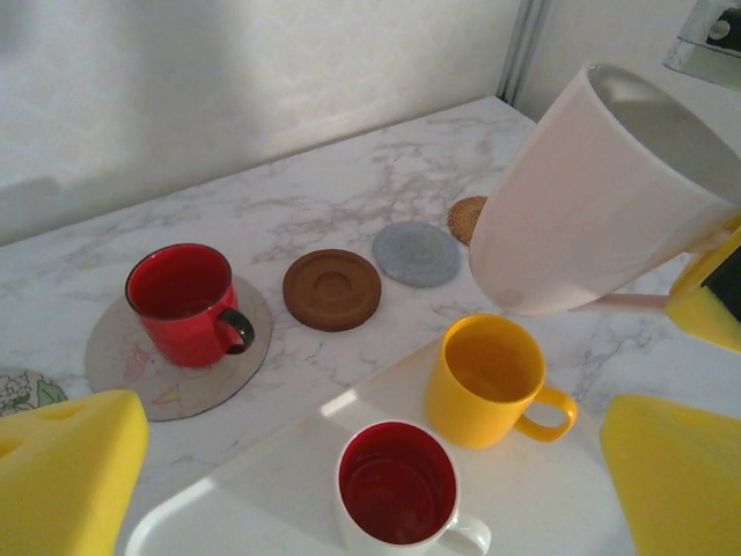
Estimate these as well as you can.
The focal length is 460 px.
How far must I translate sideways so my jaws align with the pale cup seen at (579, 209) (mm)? 77 millimetres right.
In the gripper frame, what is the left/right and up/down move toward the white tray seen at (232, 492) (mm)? 114 millimetres left / 257 millimetres down.
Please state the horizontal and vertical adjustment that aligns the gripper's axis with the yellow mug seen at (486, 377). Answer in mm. 105 millimetres right / 219 millimetres down.
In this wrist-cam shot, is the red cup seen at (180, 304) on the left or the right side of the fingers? Left.
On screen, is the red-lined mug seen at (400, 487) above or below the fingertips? Below.
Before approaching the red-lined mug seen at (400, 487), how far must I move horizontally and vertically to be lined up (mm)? 21 millimetres right / 256 millimetres down.
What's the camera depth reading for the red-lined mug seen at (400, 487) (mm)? 366 millimetres.
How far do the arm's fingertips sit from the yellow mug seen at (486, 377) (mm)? 353 millimetres.
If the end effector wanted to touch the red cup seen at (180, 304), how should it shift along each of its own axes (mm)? 199 millimetres left / 178 millimetres down / 314 millimetres forward.
